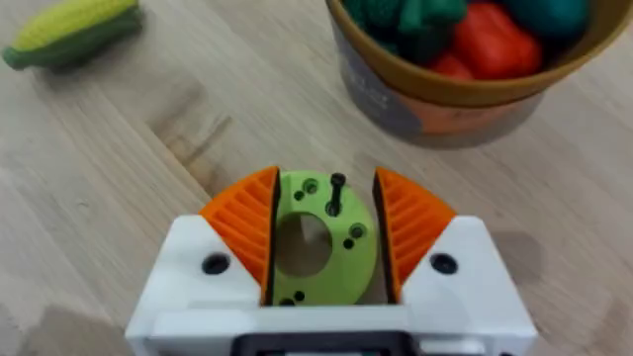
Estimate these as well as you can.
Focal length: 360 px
viewer distance to point [366, 85]:
189 mm
camera depth of the bucket @ [445, 90]:
151 mm
camera-nearest of the small black screw @ [336, 193] and point [263, 148]:
the small black screw @ [336, 193]
nearer of point [41, 69] and point [380, 61]:
point [380, 61]
the small black screw @ [336, 193] to point [263, 148] straight line:
66 mm
